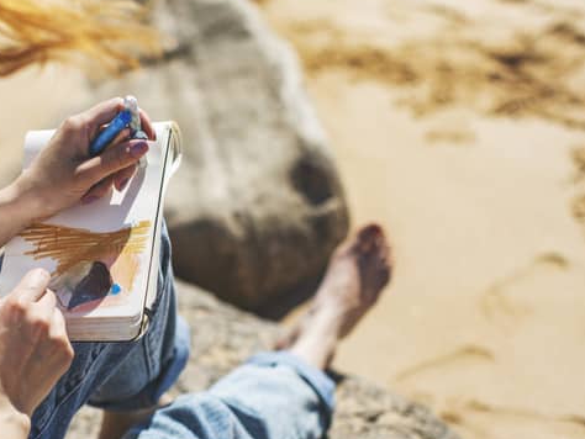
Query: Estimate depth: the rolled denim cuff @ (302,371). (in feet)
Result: 5.7
